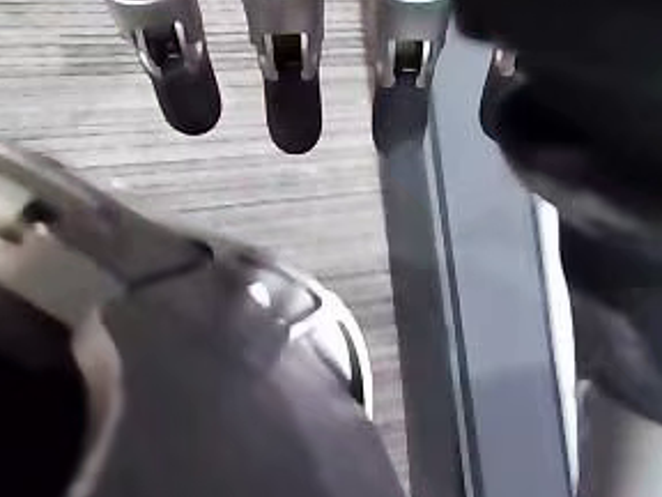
> Is the surface at x=398, y=263 nearer the camera than the surface at x=44, y=247 is?
Nope.
> For the log: distance between the surface at x=205, y=210 and the surface at x=398, y=263?
17.5 cm or so.
> What's the camera's distance to the surface at x=205, y=210?
61.6 cm.
> The surface at x=633, y=272 from the surface at x=191, y=31, distance?
roughly 11.0 cm
> How much distance separates the camera from the surface at x=191, y=31?
That's 15.0 cm.
> Need depth of the surface at x=109, y=293 from the camera.
Close to 12.1 cm.
> The surface at x=633, y=272 is how far from the camera?
Maybe 6.9 cm.
> Work out how far the surface at x=329, y=247 is from the camera's viewpoint.
About 64.0 cm.
